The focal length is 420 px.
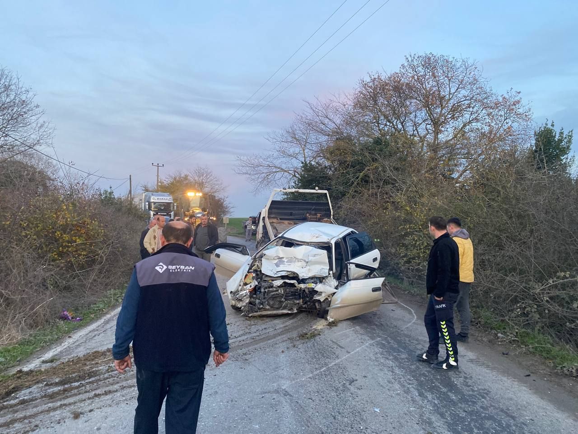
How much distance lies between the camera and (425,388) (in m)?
4.31

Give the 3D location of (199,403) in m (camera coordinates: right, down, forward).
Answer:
(-0.58, 1.20, 2.69)

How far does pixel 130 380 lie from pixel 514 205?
21.0 ft

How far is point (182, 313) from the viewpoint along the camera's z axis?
100 inches

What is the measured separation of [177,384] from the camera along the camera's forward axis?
2.62m

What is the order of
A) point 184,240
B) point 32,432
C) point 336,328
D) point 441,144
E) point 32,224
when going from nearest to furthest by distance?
point 184,240, point 32,432, point 336,328, point 32,224, point 441,144

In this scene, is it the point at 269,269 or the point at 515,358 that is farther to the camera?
the point at 269,269

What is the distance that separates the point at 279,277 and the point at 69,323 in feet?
11.6

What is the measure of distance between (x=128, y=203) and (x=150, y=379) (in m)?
21.0

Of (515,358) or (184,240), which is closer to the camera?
(184,240)

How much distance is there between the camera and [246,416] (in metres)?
3.62

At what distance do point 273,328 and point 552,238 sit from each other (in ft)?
14.1

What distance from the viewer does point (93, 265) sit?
9.30 metres

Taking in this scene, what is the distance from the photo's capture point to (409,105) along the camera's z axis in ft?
57.5

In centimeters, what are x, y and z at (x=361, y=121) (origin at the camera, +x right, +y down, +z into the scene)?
(307, -404, 1762)

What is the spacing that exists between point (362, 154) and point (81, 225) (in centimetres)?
1035

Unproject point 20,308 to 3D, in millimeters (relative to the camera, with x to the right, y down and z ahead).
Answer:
(-4145, 1405, 6430)

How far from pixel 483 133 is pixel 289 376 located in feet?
40.1

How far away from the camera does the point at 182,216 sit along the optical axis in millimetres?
21500

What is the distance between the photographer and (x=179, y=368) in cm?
255

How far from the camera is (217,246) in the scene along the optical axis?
28.4ft

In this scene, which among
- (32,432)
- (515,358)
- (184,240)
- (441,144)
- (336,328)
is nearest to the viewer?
(184,240)

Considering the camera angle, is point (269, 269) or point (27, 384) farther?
point (269, 269)
